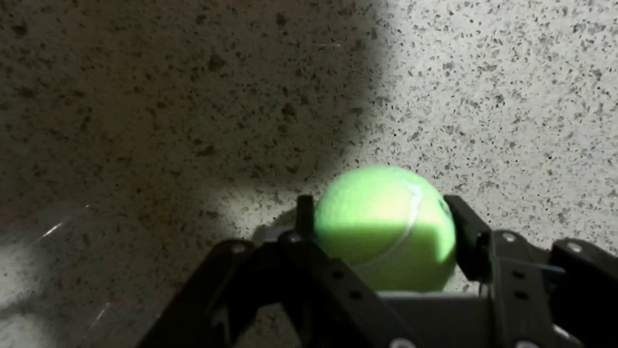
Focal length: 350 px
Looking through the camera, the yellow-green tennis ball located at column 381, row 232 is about 132 mm away.
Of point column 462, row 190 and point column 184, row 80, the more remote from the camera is point column 462, row 190.
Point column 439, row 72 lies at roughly 262 mm from the camera.
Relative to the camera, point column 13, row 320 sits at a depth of 288 mm.
